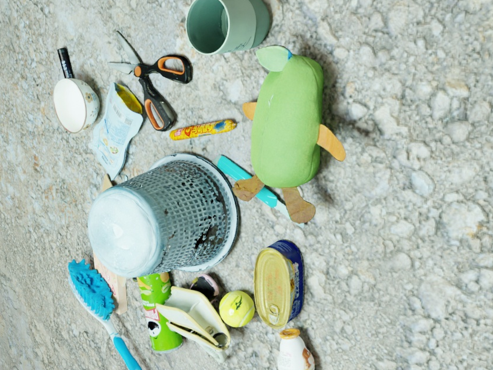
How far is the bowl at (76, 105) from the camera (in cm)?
113.9
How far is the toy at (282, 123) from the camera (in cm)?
79.3
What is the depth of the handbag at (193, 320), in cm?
105.0
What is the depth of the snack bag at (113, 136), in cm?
110.9
